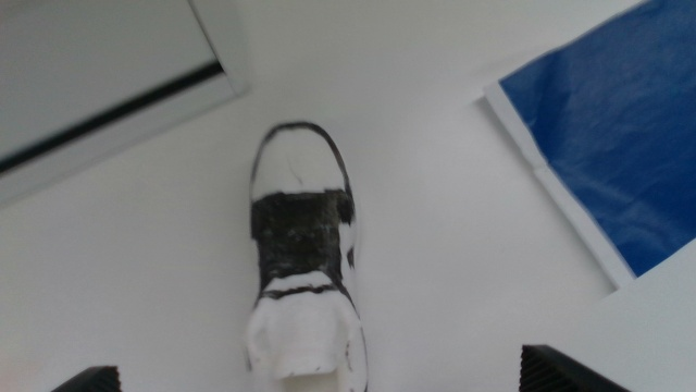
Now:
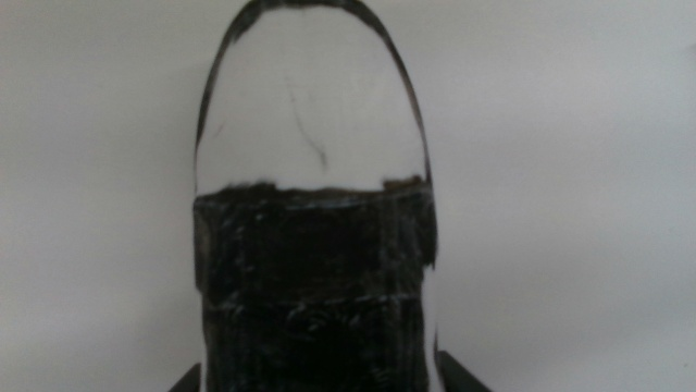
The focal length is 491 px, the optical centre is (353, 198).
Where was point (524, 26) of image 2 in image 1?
[417, 83]
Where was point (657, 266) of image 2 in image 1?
[504, 176]
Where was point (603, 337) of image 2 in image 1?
[488, 216]
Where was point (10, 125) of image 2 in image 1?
[192, 173]
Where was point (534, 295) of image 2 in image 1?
[451, 202]
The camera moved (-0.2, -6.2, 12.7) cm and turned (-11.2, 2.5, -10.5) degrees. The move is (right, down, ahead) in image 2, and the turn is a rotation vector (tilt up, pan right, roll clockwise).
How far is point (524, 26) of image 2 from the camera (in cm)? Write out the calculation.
In image 1: (417, 83)
Lens distortion: small
Corrected for the turn = (417, 83) rotated by (11.2, -2.5, 10.5) degrees = (429, -10)
Parallax in x = 429 - 524 = -95 px
Pixels from centre = 429 - 353 = 76 px
Depth = (focal length * move right - pixels from centre * move ahead) / parallax = (491 * (-0.2) - 76 * 12.7) / (-95) = (-98.2 - 965.2) / (-95) = -1063.4 / (-95) = 11.2 cm
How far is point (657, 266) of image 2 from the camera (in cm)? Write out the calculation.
In image 1: (504, 176)
Lens distortion: small
Corrected for the turn = (504, 176) rotated by (11.2, -2.5, 10.5) degrees = (494, 106)
Parallax in x = 494 - 657 = -163 px
Pixels from centre = 494 - 353 = 141 px
Depth = (focal length * move right - pixels from centre * move ahead) / parallax = (491 * (-0.2) - 141 * 12.7) / (-163) = (-98.2 - 1790.7) / (-163) = -1888.9 / (-163) = 11.6 cm
